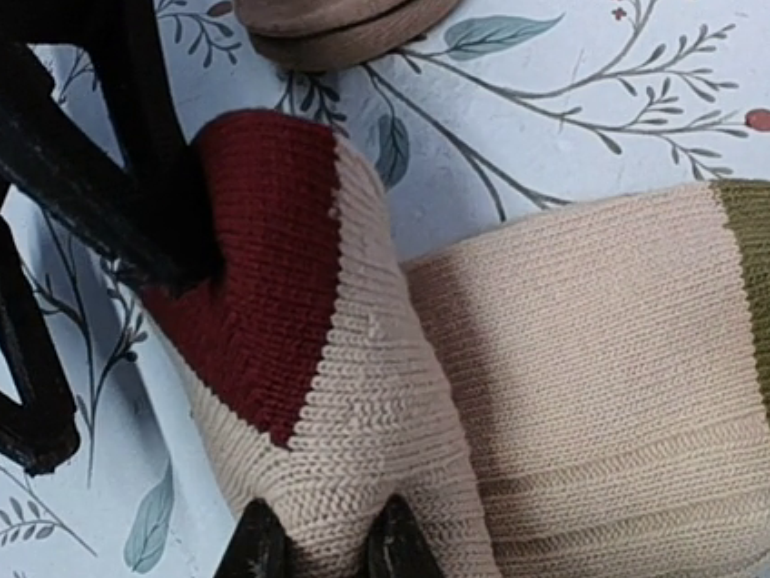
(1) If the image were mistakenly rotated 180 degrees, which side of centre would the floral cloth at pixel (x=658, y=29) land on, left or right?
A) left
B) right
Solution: A) left
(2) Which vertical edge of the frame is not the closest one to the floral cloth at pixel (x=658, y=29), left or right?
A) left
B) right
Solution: A) left
